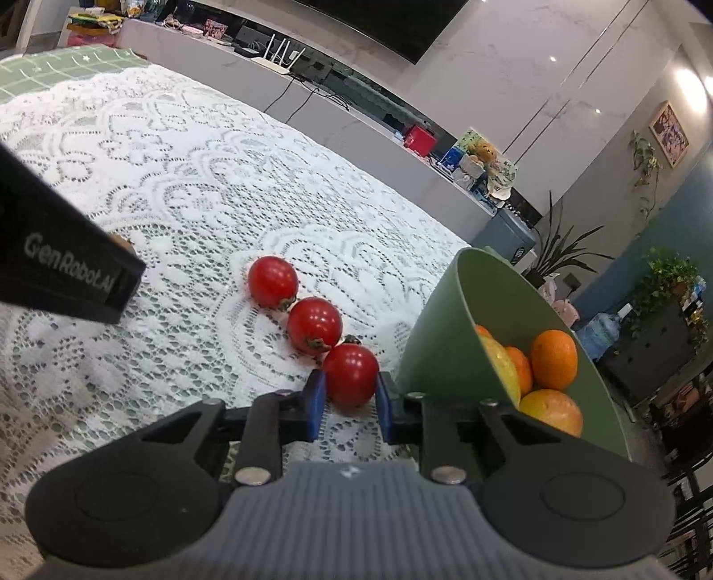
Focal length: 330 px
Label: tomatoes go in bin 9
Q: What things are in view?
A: Small tomatoes, a bowl of fruit, a lace tablecloth, plants, a gripper.
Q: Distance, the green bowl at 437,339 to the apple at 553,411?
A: approximately 12 centimetres
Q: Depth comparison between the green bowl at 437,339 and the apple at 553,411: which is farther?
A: the apple
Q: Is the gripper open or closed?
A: The gripper is partly open, with its fingertips on either side of a small red tomato.
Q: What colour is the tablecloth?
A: The lace tablecloth is white.
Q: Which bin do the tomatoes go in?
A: The tomatoes go in bin 9.
